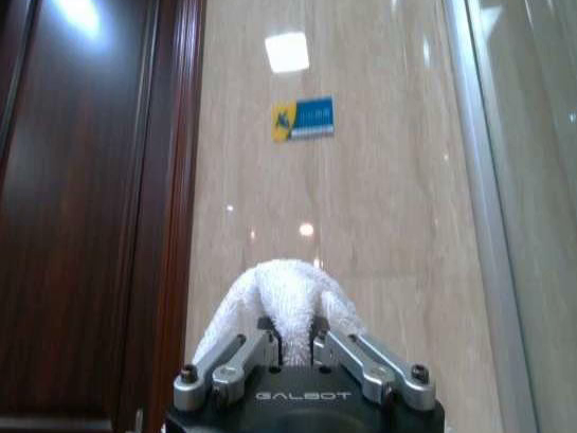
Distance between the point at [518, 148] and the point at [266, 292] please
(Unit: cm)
58.4

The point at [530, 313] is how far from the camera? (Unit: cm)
52.1

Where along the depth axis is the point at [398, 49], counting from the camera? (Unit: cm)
70.7

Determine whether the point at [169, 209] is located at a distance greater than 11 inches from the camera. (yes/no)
yes

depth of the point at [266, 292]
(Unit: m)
0.208

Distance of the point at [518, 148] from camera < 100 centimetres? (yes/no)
yes

